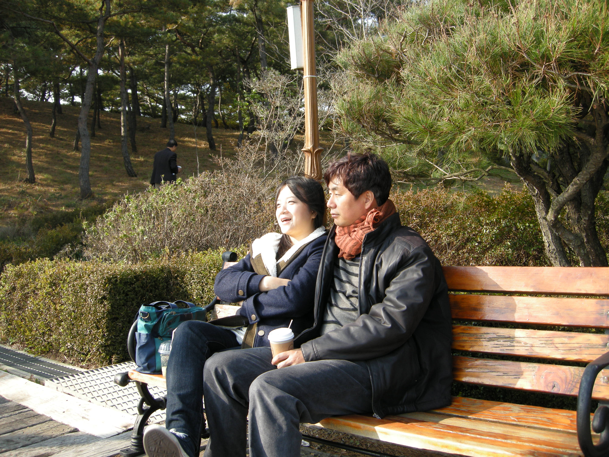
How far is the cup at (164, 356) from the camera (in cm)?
265.0
